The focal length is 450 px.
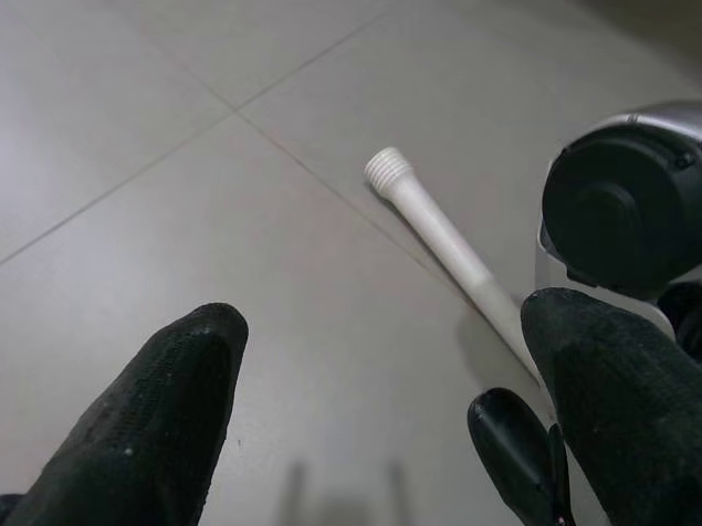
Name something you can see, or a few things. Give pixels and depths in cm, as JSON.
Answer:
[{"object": "white table leg", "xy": [439, 234], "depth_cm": 56.2}]

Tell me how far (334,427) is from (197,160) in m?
0.377

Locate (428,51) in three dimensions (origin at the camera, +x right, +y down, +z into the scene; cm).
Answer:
(13.3, -36.3, 77.3)

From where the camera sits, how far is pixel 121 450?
0.058 metres

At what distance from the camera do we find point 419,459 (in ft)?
1.629

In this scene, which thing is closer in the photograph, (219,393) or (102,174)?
(219,393)

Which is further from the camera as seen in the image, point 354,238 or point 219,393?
point 354,238

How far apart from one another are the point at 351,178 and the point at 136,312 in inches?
12.40

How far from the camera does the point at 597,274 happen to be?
26.3 cm

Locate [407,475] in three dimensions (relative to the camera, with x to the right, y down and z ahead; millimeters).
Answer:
(61, 231, 488)

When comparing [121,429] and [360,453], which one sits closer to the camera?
[121,429]

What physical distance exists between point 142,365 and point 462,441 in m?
0.503

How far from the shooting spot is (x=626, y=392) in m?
0.066

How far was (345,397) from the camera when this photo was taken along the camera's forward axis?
508mm

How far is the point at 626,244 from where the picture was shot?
0.243m

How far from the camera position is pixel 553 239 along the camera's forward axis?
0.290 m

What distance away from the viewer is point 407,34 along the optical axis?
30.77 inches

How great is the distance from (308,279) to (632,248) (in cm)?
37.3
